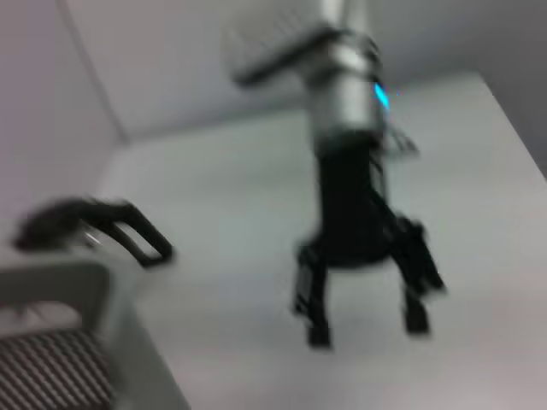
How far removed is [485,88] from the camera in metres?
0.74

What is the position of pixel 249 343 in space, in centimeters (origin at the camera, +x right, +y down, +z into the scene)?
(-1.6, 12.6, 48.6)

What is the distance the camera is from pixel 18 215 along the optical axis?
619 mm

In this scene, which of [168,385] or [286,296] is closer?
[168,385]

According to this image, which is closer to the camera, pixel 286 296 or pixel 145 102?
pixel 286 296

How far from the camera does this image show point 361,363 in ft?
1.45

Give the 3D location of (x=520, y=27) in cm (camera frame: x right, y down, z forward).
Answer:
(37.7, -27.0, 78.4)

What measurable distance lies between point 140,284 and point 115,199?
209mm

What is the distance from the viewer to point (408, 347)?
0.44m

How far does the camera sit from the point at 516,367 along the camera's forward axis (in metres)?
0.41

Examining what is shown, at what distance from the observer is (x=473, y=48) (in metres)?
0.81

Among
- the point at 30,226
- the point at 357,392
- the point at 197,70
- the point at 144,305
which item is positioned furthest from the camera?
the point at 197,70

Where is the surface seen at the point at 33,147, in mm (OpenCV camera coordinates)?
(-297, -78, 668)

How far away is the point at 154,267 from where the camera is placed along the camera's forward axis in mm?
610

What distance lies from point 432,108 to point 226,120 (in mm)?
334

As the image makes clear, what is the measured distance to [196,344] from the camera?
1.650ft

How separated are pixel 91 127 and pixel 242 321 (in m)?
0.45

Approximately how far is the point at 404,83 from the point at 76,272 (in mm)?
653

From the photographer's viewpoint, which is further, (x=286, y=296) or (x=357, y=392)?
(x=286, y=296)

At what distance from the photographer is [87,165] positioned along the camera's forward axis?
780 mm

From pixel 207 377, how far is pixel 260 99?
51.4 cm

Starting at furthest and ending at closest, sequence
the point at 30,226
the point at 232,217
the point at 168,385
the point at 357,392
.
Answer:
the point at 232,217, the point at 30,226, the point at 357,392, the point at 168,385

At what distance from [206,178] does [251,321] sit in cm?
28.8
